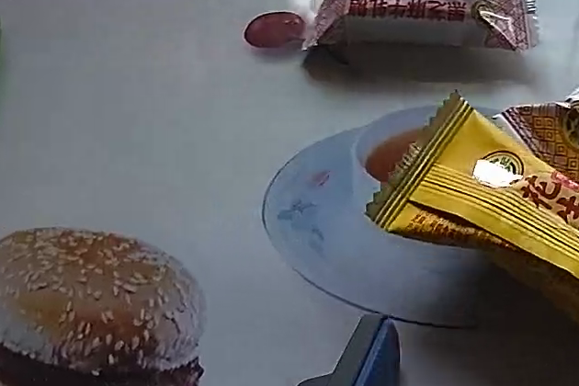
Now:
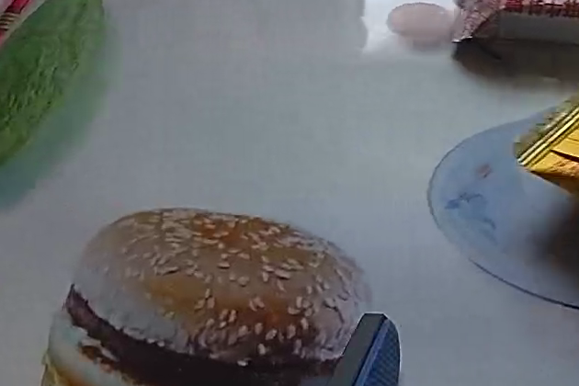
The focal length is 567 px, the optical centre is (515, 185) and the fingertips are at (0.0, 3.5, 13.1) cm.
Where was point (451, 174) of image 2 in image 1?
[287, 183]
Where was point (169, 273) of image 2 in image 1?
[39, 289]
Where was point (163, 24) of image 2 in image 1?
[53, 45]
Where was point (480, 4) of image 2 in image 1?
[328, 10]
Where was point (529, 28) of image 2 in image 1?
[376, 31]
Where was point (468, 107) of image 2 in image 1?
[310, 115]
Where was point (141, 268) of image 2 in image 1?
[16, 286]
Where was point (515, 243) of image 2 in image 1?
[340, 254]
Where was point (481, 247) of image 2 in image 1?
[306, 258]
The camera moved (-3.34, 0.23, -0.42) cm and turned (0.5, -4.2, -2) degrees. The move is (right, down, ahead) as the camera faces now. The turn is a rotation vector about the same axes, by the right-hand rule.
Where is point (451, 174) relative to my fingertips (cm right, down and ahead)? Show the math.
Match in image 1: (287, 183)
Lens distortion: too large to triangulate
Estimated depth ~ 15.2 cm
Right of the camera = (x - centre x) * depth / focal length = (451 - 515) * 15.2 / 567 = -1.7 cm
Down from the camera = (y - centre y) * depth / focal length = (174 - 185) * 15.2 / 567 = -0.3 cm
From the fingertips = (right, down, depth) - fingertips = (-1.7, -0.3, 15.2) - (0.0, 3.5, 13.1) = (-1.7, -3.8, 2.1) cm
Between the fingers? no
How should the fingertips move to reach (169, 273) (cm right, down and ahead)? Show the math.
Match in image 1: (39, 289)
Lens distortion: too large to triangulate
Estimated depth ~ 12.6 cm
Right of the camera ~ -9.0 cm
Down from the camera ~ 2.3 cm
From the fingertips = (right, down, depth) - fingertips = (-9.0, 2.3, 12.6) - (0.0, 3.5, 13.1) = (-9.0, -1.2, -0.5) cm
Between the fingers? no
